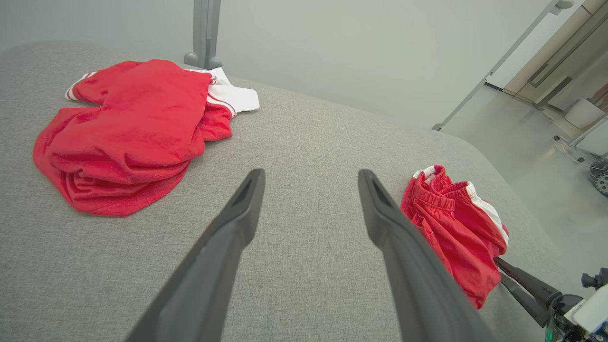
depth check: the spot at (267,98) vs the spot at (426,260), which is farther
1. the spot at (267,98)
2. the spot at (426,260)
1

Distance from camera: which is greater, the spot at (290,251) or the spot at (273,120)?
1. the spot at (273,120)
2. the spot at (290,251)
1

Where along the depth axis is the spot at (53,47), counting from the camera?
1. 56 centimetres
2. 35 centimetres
2

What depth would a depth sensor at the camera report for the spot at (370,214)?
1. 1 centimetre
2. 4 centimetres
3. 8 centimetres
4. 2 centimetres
3

